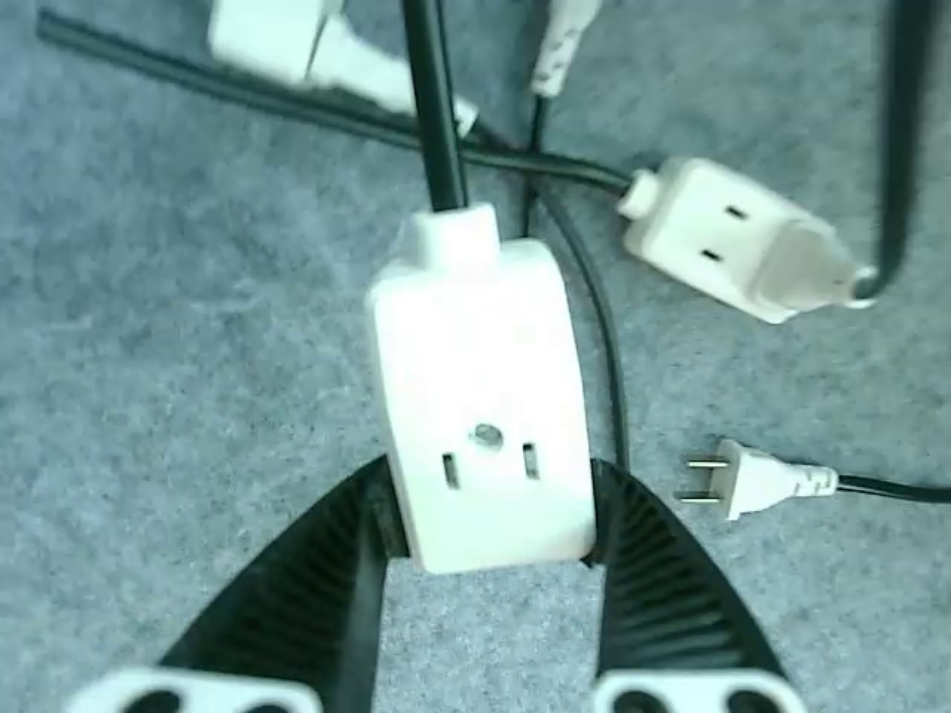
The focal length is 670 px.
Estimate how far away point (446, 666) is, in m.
0.23
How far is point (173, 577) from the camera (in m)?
0.21
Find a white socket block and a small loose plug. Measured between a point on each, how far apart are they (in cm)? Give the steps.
White socket block: at (479, 403), depth: about 10.3 cm
Small loose plug: at (751, 479), depth: about 20.9 cm
Gap in the image plane: about 8.8 cm
Depth gap = 20.9 - 10.3 = 10.6 cm
Straight-line distance = sqrt(gap in the image plane^2 + depth gap^2) = sqrt(8.8^2 + 10.6^2) = 13.8 cm
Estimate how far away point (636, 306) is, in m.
0.20
